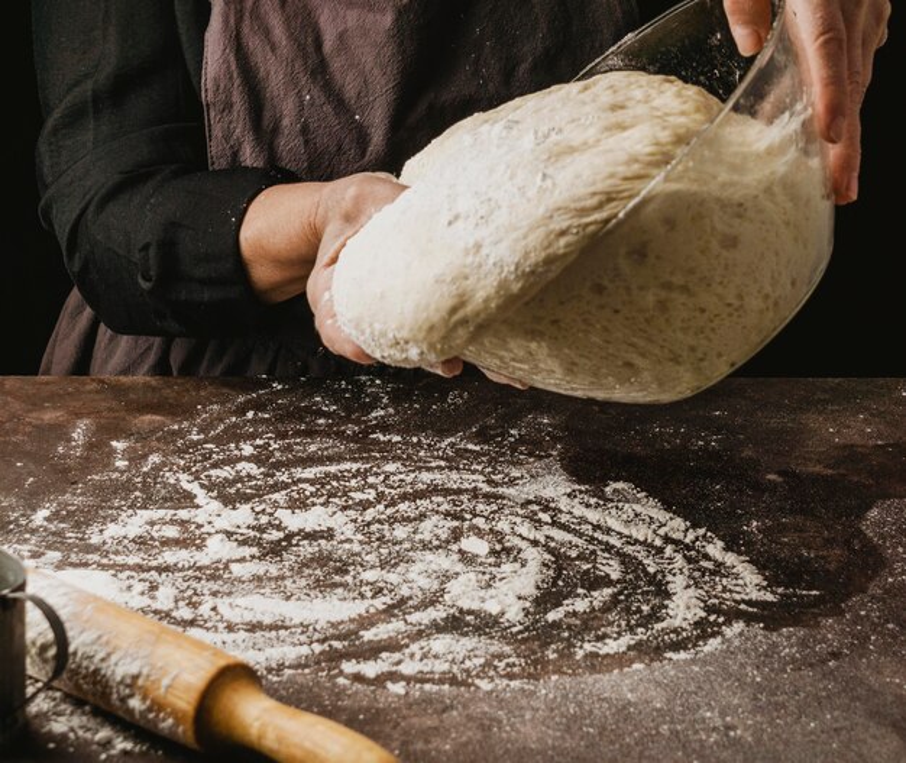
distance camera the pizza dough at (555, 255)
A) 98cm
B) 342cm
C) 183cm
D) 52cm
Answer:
A
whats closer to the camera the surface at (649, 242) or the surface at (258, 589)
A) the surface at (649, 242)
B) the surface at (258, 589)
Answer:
A
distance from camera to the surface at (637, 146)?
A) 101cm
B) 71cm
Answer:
A
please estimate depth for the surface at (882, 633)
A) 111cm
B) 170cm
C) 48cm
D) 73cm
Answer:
A
